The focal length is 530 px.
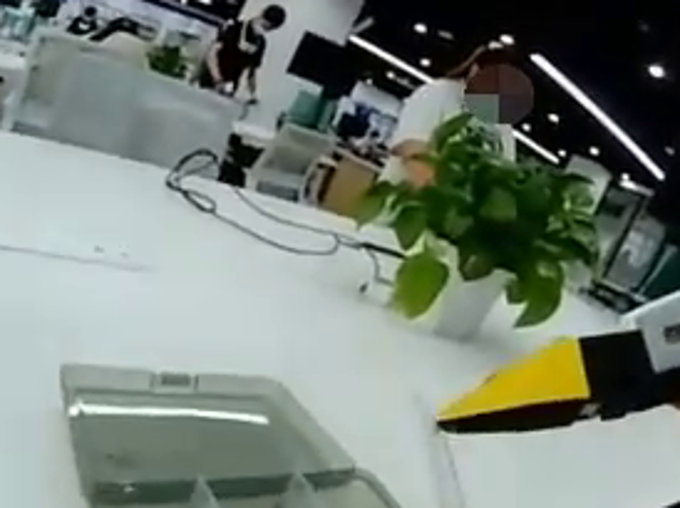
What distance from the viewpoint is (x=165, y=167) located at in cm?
118.4

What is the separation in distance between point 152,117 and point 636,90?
16.910 ft

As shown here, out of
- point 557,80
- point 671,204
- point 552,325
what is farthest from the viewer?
point 557,80

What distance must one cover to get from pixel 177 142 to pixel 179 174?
21.2 centimetres

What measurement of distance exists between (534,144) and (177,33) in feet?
14.255

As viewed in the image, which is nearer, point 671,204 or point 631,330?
point 631,330

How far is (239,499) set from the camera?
0.801 feet

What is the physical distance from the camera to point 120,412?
27.8cm

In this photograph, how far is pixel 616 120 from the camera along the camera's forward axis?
5.128 meters

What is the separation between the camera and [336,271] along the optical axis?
2.841 ft

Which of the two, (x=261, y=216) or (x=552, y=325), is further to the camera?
(x=552, y=325)

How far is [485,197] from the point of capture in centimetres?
69.3

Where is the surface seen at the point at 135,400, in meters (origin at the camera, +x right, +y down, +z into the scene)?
(-0.129, 0.083, 0.295)

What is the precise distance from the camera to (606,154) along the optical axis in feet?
17.861

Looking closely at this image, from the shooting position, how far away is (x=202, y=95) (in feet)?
3.975

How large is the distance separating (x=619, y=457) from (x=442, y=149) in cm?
50.6

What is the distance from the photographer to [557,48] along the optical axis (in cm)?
491.4

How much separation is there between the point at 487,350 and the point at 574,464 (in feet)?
0.939

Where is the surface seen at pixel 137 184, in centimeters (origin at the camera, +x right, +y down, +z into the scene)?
(-37.1, -13.4, 90.4)

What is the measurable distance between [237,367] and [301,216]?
774 millimetres

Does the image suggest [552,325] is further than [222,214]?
Yes

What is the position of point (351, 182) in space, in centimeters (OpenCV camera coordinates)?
(8.9, -65.3, 473.6)

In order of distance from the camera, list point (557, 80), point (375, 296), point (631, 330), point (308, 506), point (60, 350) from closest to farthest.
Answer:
point (631, 330), point (308, 506), point (60, 350), point (375, 296), point (557, 80)
